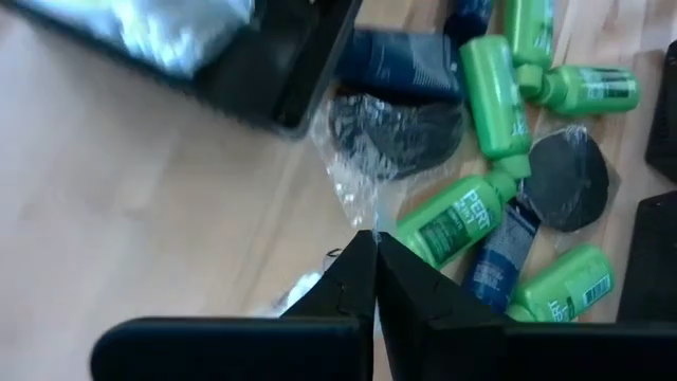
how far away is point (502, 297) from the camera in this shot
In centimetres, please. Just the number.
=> 20.7
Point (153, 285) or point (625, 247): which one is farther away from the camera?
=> point (625, 247)
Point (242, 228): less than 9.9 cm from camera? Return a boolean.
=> false
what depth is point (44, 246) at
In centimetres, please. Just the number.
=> 15.4
